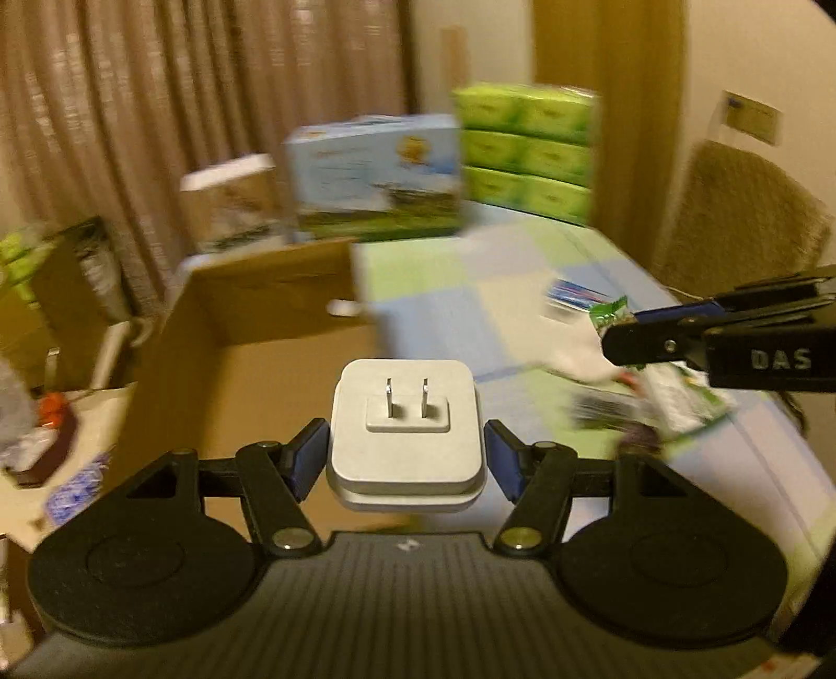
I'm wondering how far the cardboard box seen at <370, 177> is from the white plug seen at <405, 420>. About 21.8 inches.
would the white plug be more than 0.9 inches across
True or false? True.
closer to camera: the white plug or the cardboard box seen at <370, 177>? It looks like the white plug is nearer.
